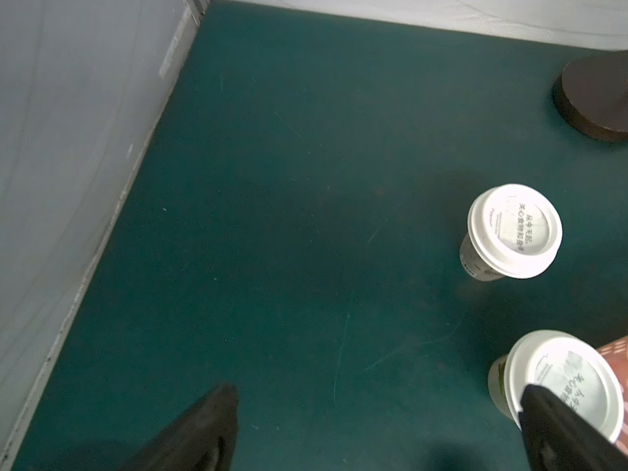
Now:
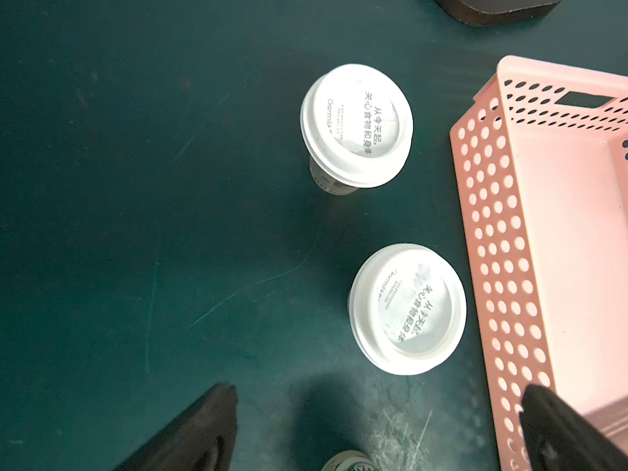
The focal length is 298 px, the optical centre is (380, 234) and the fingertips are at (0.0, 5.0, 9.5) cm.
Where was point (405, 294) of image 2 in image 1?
[556, 378]
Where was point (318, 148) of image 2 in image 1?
[482, 244]
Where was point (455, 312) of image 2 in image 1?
[611, 407]
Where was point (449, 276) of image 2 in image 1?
[603, 369]
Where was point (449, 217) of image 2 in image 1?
[586, 312]
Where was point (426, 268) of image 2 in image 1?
[577, 357]
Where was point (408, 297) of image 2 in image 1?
[558, 382]
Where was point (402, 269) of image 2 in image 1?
[553, 354]
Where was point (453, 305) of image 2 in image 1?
[609, 401]
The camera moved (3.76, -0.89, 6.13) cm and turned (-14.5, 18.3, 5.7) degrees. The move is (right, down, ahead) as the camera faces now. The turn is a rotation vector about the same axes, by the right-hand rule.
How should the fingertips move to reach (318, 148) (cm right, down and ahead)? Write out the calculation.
Same point in image 1: (482, 244)
Lens distortion: small
Corrected for the turn = (482, 244) rotated by (14.5, -18.3, -5.7) degrees = (381, 163)
Shift in x = 381 - 318 = 63 px
Pixels from centre = 381 - 380 = 1 px
Depth = (focal length * move right - pixels from centre * move ahead) / shift = (298 * 3.76 - 1 * 6.13) / 63 = (1120.48 - 6.13) / 63 = 1114.35 / 63 = 17.7 cm
Right of the camera: about -3.7 cm
Down from the camera: about -4.8 cm
Offset = (right, down, depth) - fingertips = (-3.7, -4.8, 17.7) - (0.0, 5.0, 9.5) = (-3.7, -9.8, 8.2) cm
Between the fingers? no
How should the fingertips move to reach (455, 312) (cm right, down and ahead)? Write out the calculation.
Same point in image 1: (611, 407)
Lens distortion: small, but non-square pixels can throw off triangulation
Depth: about 18.0 cm
Right of the camera: about 4.5 cm
Down from the camera: about 4.4 cm
Offset = (right, down, depth) - fingertips = (4.5, 4.4, 18.0) - (0.0, 5.0, 9.5) = (4.5, -0.6, 8.5) cm
Between the fingers? no
